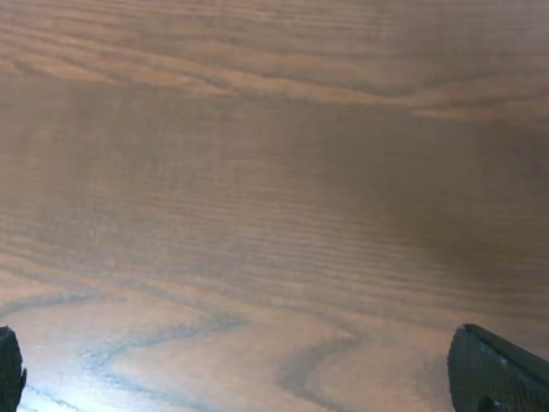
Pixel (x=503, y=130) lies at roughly 363 millimeters from the camera.
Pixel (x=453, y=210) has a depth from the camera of 344 millimeters.
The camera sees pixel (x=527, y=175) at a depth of 352 millimeters.
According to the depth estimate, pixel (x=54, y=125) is 358 millimeters from the camera.
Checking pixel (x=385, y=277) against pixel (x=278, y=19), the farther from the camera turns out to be pixel (x=278, y=19).
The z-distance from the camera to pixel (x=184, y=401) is 301 millimeters.
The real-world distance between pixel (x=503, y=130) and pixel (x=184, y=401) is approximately 313 millimeters.
